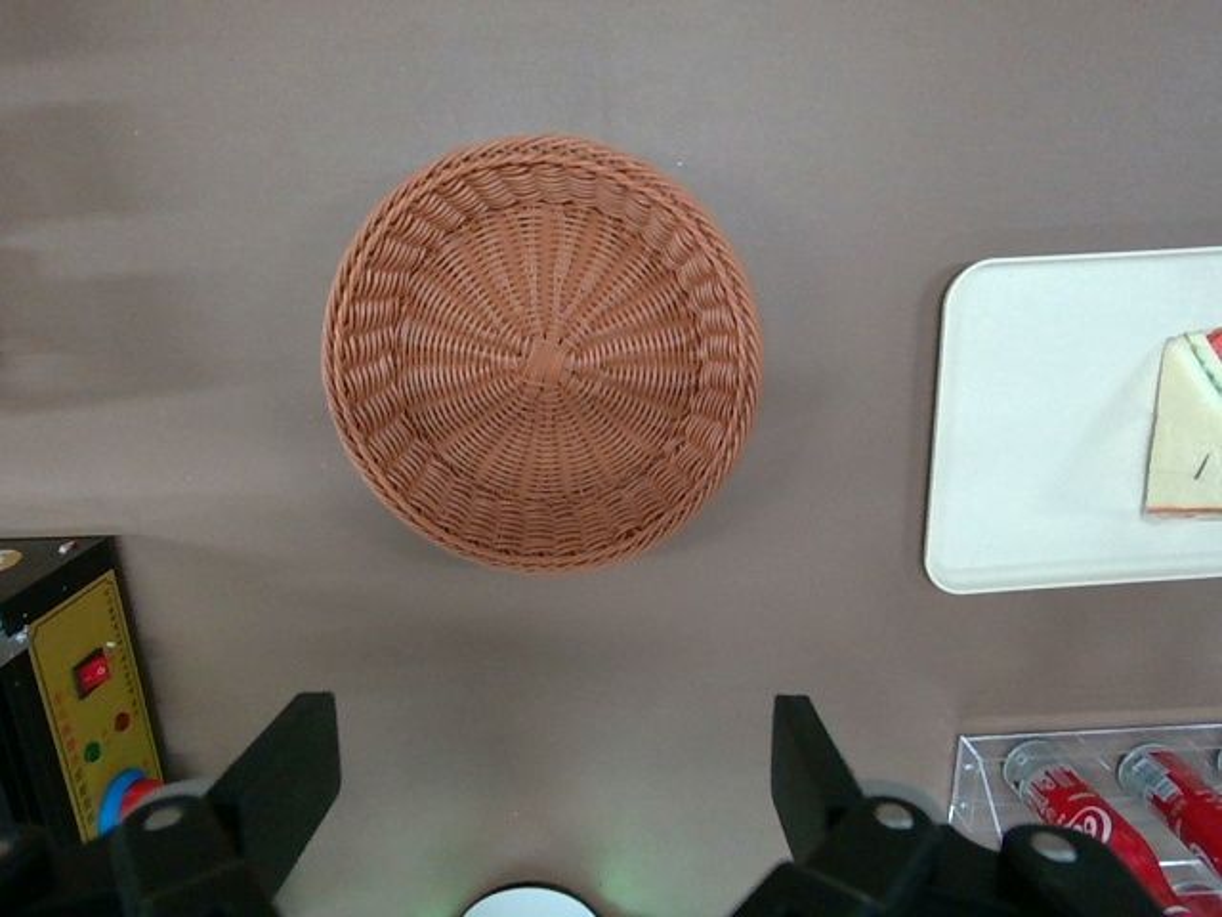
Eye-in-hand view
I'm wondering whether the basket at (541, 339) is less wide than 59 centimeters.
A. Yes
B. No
A

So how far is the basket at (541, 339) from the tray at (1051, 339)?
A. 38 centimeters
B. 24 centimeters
A

